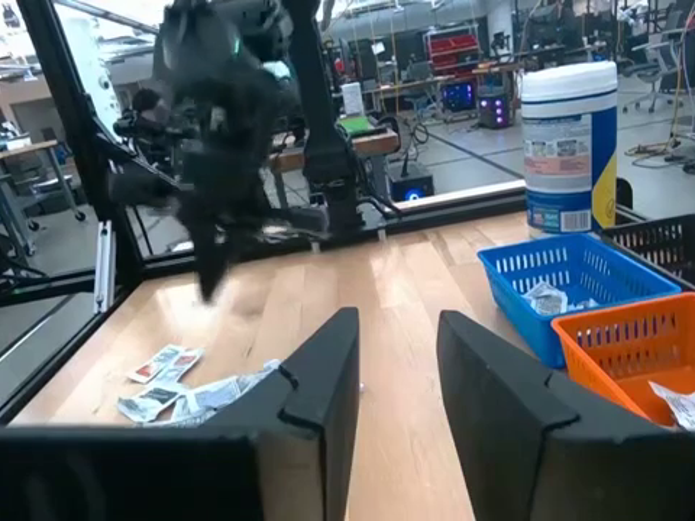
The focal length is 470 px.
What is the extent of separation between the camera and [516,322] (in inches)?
17.34

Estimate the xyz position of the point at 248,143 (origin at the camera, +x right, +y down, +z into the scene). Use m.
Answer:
(-0.078, -0.092, 0.373)

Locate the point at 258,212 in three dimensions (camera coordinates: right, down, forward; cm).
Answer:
(-7.6, -4.1, 40.3)

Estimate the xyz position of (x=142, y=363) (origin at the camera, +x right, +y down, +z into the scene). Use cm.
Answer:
(-21.9, 11.1, 50.3)

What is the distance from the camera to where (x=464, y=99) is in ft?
14.60

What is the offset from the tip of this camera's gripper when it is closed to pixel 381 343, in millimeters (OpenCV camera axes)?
(22, 65, 366)

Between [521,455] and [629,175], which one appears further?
[629,175]

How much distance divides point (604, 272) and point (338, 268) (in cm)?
34.3

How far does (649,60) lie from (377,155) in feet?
13.01

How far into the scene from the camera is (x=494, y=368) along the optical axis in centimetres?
7.4

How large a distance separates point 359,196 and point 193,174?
0.40 meters

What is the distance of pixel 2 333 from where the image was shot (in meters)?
2.31

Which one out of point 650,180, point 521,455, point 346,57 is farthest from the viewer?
point 346,57

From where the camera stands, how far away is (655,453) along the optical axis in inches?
1.56

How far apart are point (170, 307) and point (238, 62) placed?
1.255 ft

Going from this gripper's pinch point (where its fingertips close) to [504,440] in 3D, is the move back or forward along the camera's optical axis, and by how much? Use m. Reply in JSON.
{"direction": "back", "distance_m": 0.040}

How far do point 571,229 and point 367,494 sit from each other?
41.3cm

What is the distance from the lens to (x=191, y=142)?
0.37m

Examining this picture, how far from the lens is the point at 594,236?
0.48 metres

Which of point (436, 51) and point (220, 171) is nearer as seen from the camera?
point (220, 171)

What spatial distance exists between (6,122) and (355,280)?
4.52 metres

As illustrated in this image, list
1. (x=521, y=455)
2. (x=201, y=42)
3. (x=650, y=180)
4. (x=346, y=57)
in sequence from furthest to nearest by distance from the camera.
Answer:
1. (x=346, y=57)
2. (x=650, y=180)
3. (x=201, y=42)
4. (x=521, y=455)

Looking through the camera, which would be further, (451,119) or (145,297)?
(451,119)

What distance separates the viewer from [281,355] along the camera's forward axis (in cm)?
48.2

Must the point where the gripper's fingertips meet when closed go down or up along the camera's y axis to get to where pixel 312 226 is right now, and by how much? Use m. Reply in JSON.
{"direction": "up", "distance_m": 0.050}

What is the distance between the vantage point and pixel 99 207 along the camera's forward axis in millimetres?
671

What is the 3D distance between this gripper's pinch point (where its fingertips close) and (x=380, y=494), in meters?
0.24
